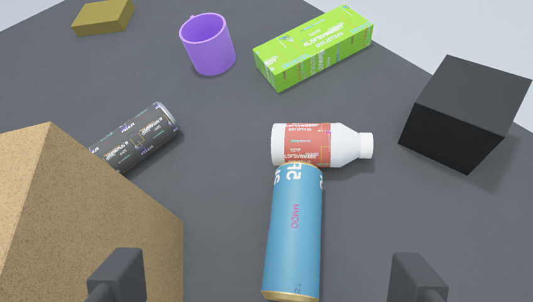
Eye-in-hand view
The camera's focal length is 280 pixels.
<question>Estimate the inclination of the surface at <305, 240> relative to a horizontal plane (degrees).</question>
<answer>Approx. 30°</answer>
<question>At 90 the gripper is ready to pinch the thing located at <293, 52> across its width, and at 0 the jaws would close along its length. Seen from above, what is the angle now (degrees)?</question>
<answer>Approx. 29°</answer>
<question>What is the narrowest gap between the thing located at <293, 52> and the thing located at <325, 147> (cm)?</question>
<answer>Approx. 8.4 centimeters</answer>
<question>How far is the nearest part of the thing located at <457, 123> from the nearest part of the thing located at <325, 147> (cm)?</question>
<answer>Approx. 3.7 centimeters</answer>
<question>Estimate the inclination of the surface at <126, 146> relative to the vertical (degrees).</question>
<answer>Approx. 43°</answer>
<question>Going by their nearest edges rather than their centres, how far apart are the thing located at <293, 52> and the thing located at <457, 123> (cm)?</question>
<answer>Approx. 13.3 centimeters</answer>
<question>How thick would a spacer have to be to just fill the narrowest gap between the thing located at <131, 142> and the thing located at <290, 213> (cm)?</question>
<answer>Approx. 15.9 centimeters</answer>
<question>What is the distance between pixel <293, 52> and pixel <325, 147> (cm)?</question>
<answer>Approx. 17.7 centimeters</answer>
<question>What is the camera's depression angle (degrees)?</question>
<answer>Approx. 57°</answer>
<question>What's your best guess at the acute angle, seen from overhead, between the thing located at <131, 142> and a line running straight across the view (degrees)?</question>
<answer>Approx. 40°</answer>
